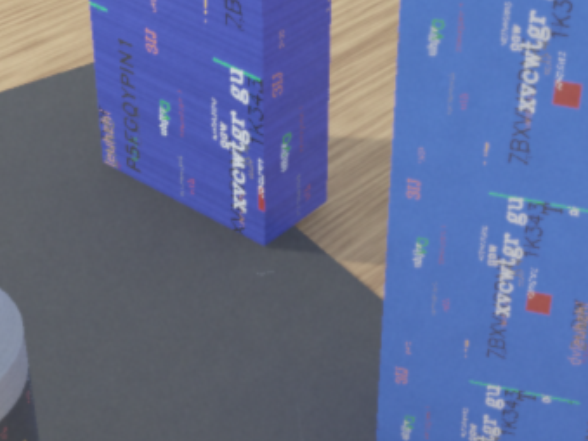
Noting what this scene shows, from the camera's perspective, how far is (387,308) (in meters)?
0.376

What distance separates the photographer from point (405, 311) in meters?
0.375

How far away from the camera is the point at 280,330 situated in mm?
492

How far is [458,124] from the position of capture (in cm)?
33.5

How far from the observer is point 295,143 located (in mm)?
517

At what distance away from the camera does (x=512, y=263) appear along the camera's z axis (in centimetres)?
35.5

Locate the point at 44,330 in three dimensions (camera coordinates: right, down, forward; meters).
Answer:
(-0.086, 0.038, 0.493)

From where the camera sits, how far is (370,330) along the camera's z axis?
492mm

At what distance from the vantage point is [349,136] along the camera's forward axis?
0.595m

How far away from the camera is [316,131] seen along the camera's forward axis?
525 mm
